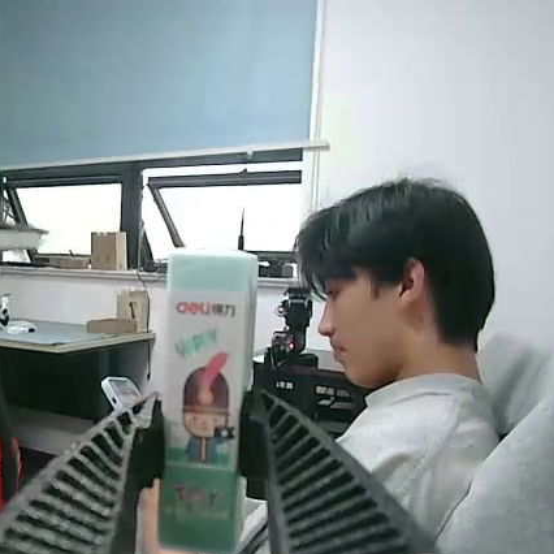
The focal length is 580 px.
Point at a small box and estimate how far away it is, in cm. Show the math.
Location: (109, 256)
Edge pixels: (109, 232), (109, 269)
Size in the image = 269 - 232 = 37 px
Real size ~ 17.2 cm
Distance from the camera = focal length * real size / size in the image = 580 * 17.2 / 37 = 269.6 cm
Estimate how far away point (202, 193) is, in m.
2.446
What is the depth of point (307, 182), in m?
2.136
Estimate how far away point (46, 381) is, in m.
2.679
